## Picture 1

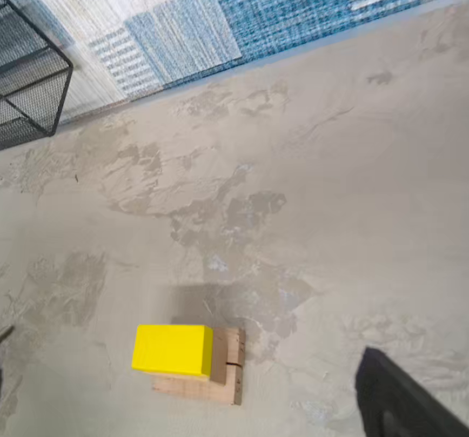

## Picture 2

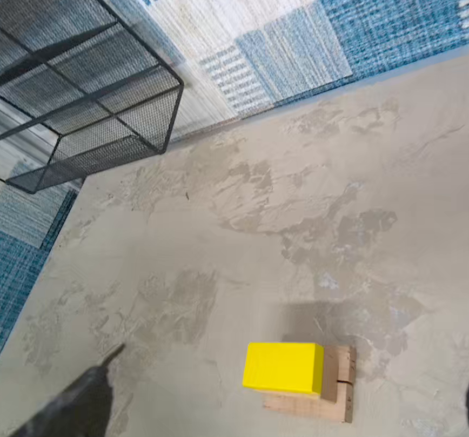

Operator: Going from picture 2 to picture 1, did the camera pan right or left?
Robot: Right.
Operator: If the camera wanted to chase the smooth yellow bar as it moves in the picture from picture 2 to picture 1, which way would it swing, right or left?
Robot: Left.
